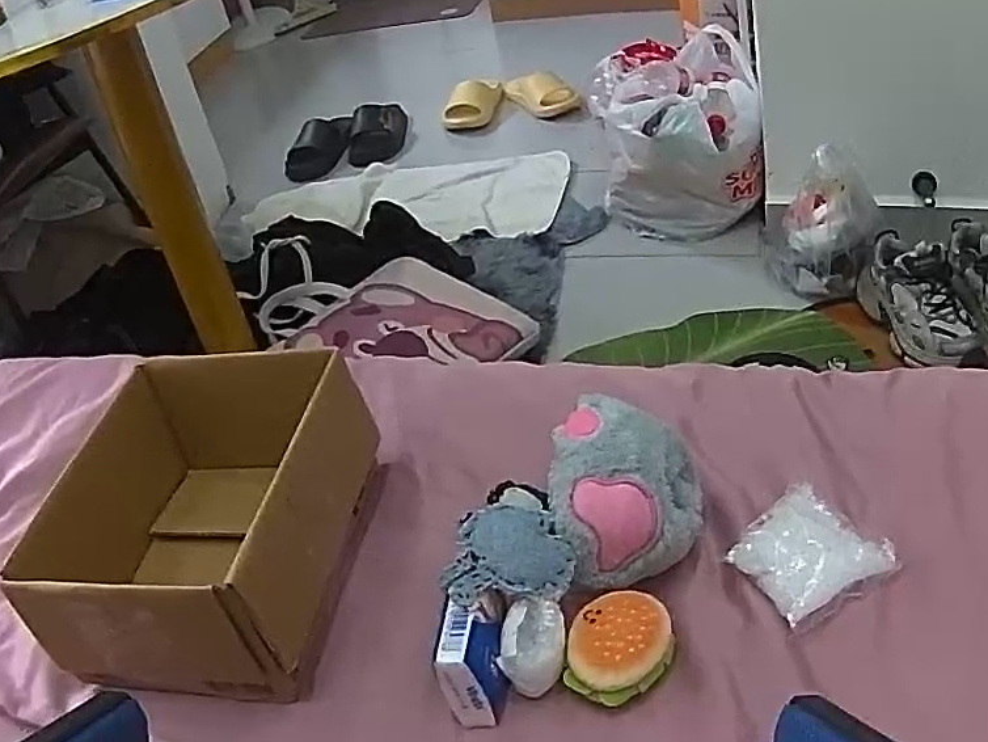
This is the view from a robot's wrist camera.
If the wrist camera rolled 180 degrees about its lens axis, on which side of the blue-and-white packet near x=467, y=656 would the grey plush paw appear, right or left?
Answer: left
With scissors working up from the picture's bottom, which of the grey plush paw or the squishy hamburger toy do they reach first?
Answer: the squishy hamburger toy
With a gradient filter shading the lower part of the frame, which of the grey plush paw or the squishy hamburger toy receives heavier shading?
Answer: the squishy hamburger toy
